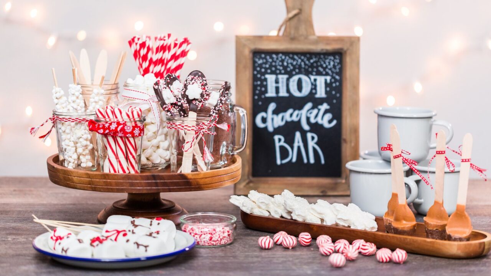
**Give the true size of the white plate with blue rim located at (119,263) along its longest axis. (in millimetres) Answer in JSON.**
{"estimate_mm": 219}

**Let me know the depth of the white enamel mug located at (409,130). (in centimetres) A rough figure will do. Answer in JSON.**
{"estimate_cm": 142}

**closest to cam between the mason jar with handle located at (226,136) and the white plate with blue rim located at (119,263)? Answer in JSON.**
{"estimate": "white plate with blue rim"}

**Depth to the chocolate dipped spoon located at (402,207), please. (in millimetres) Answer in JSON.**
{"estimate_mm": 1232}

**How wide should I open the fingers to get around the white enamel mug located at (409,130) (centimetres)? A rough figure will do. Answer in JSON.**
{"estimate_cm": 8}

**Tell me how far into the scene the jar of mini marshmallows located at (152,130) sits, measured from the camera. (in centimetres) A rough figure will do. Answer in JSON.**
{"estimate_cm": 136}

